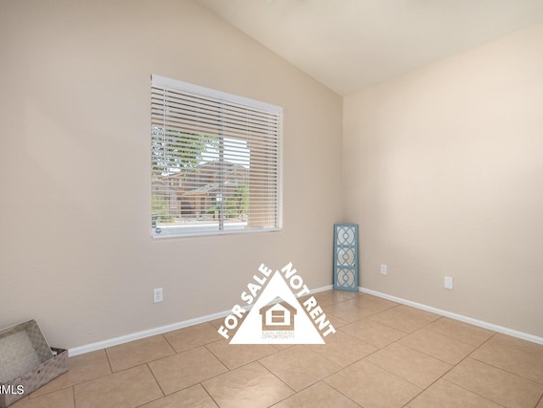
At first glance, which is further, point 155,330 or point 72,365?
point 155,330

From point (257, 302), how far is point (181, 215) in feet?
4.31

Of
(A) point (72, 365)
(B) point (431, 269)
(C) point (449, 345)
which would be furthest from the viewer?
(B) point (431, 269)

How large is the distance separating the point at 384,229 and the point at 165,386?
2906mm

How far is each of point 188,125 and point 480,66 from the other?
285 cm

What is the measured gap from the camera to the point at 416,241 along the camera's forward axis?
11.1 feet

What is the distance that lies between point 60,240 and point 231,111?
1972mm

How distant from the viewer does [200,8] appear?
285 centimetres

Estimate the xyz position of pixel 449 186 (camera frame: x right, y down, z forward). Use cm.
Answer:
(185, -18, 309)

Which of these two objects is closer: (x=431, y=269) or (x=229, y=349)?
(x=229, y=349)

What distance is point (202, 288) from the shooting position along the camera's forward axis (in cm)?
287

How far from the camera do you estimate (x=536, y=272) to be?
2565 mm

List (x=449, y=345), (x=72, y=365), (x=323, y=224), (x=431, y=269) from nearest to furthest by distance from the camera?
1. (x=72, y=365)
2. (x=449, y=345)
3. (x=431, y=269)
4. (x=323, y=224)

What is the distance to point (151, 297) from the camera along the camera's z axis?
2570 millimetres

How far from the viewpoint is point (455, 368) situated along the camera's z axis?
2.16 m

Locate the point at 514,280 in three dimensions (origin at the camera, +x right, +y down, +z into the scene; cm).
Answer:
(218, 68, 268)

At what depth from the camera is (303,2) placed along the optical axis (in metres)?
2.65

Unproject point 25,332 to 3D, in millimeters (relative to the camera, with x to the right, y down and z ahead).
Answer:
(-1735, 900, 1994)

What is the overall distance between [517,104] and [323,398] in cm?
290

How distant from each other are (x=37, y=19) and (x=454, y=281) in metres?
4.28

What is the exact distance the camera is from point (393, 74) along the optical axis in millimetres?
3462

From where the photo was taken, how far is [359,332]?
274 centimetres

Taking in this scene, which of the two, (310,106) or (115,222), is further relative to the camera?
(310,106)
